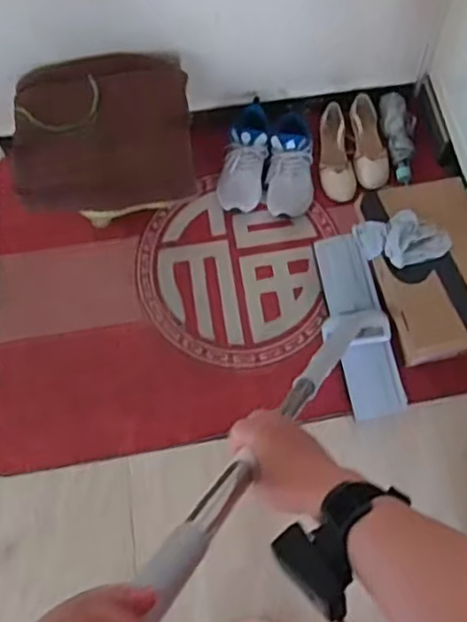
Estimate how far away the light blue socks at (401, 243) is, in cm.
145.0
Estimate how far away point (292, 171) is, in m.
1.594
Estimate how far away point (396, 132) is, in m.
1.704
